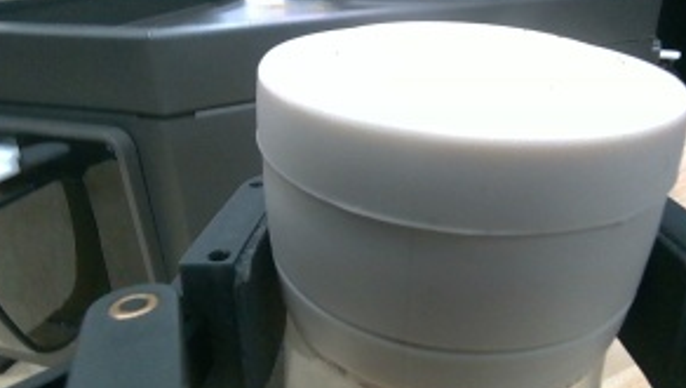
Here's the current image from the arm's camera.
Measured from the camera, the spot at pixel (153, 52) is 130 millimetres away.
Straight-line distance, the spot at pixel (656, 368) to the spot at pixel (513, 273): 37 millimetres.
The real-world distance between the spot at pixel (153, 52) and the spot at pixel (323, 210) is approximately 90 millimetres.
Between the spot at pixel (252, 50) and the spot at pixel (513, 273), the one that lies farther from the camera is the spot at pixel (252, 50).
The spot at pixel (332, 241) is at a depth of 62 millimetres.
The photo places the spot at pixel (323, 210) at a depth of 61 millimetres.
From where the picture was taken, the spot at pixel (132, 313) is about 68 millimetres away.
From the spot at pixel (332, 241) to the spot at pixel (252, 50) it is 78 millimetres.
